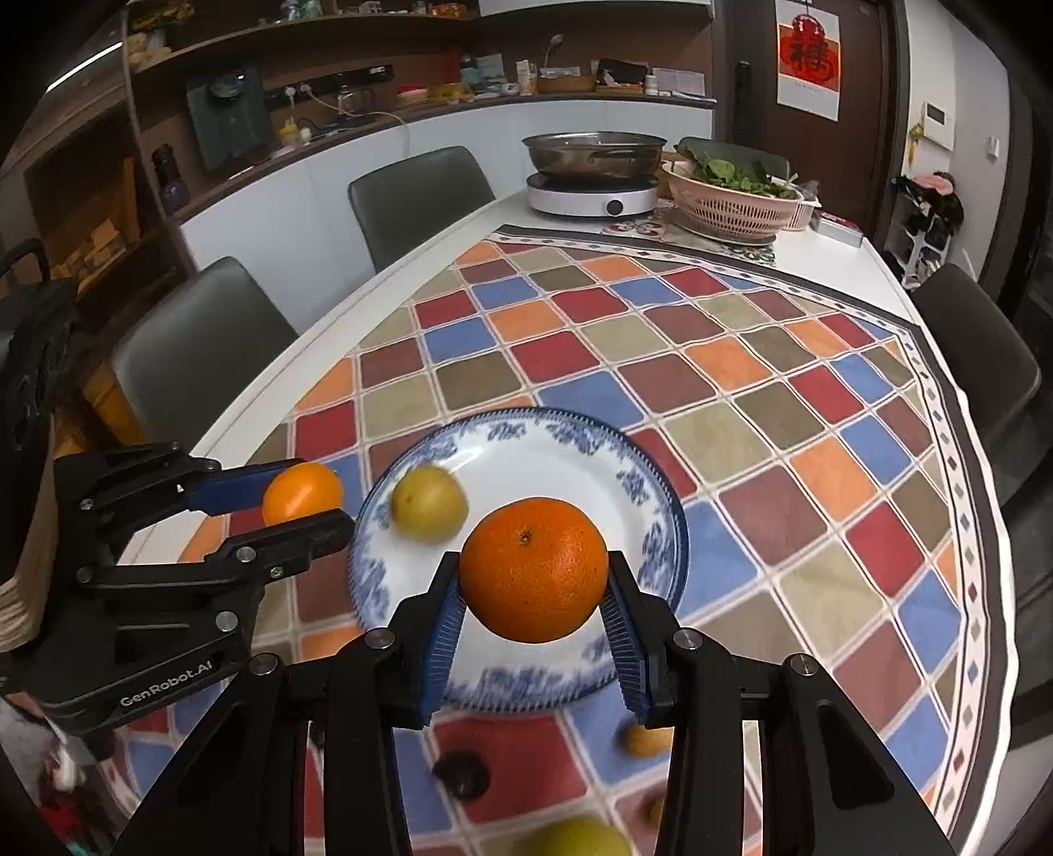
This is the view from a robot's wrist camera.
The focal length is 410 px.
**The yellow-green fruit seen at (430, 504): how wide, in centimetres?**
4.8

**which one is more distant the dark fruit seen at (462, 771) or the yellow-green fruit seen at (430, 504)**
yellow-green fruit

